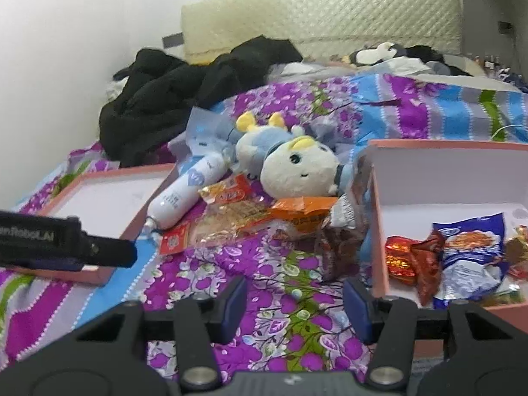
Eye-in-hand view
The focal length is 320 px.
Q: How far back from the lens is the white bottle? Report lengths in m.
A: The camera is 0.531 metres from the white bottle.
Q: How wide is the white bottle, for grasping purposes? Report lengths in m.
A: About 0.058 metres across.
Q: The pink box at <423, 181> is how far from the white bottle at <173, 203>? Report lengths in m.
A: ~0.432 metres
